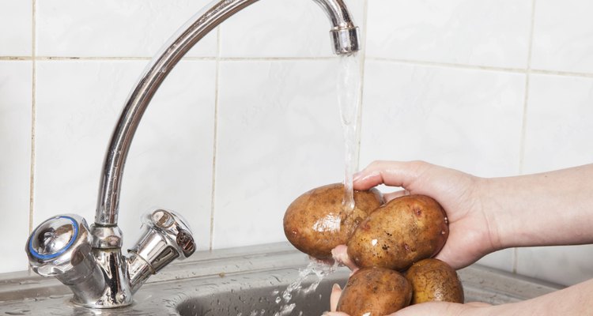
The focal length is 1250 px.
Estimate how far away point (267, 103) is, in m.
1.278
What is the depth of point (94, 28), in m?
1.151
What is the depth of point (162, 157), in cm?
121.3
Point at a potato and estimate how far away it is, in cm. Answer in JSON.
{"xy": [399, 234], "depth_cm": 103.0}
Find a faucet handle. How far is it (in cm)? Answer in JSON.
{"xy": [159, 245], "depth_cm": 108.4}
